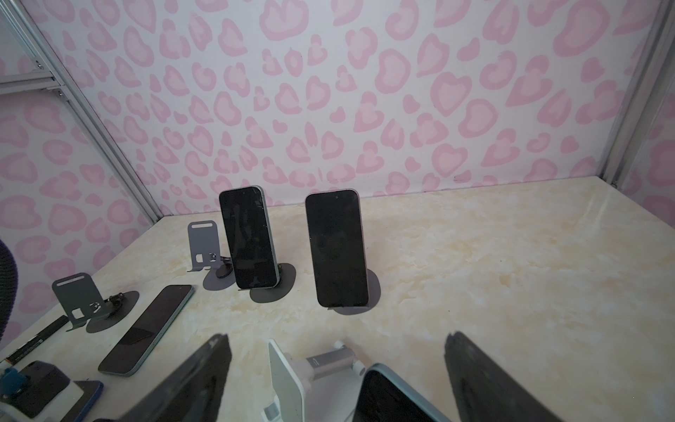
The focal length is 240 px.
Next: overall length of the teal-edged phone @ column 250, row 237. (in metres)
0.146 meters
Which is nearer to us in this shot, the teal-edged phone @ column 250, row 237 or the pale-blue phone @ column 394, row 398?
The pale-blue phone
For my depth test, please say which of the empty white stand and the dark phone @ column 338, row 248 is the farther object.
The dark phone
